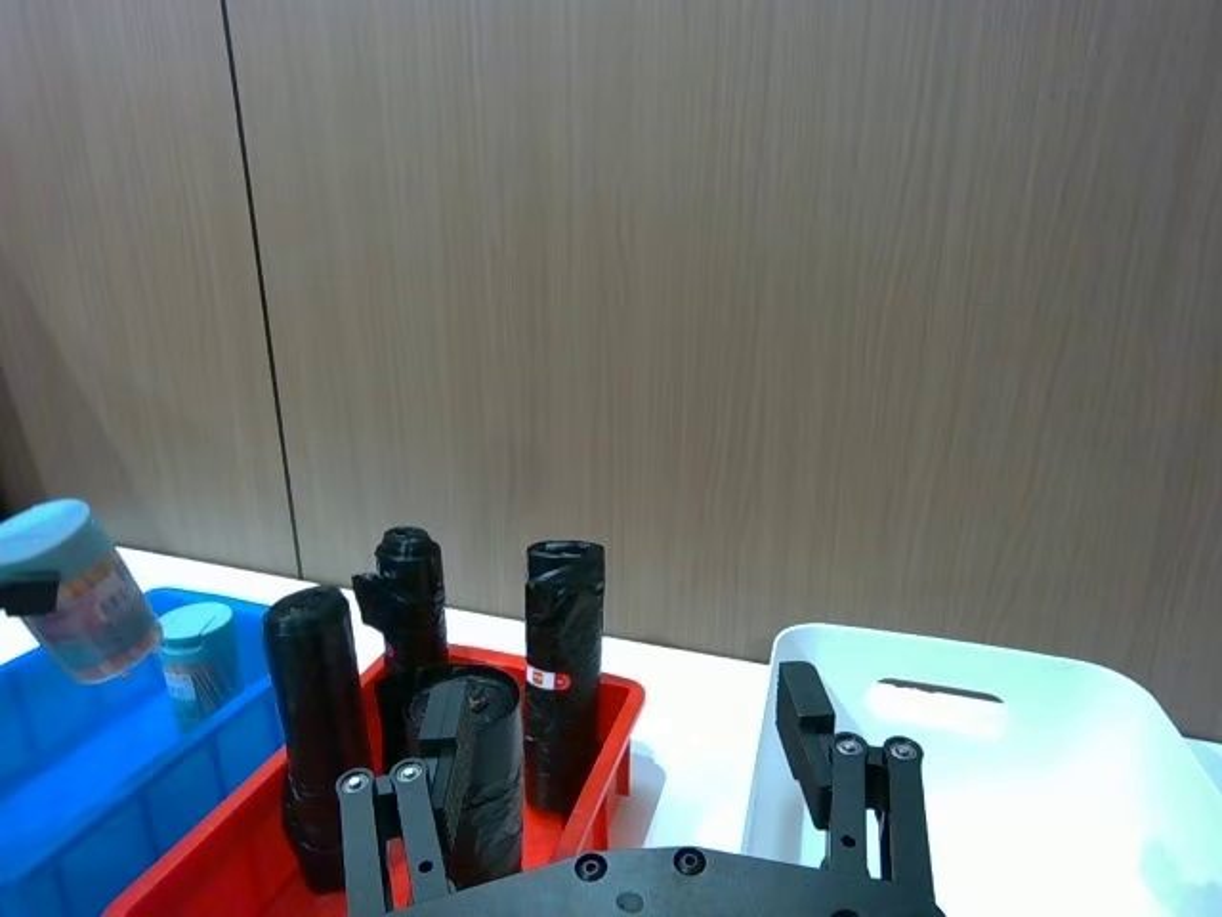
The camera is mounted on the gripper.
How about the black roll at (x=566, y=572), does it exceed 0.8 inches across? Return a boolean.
true

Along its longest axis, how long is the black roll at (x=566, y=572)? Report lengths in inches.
6

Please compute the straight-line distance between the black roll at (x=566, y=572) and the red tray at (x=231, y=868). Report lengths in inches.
9

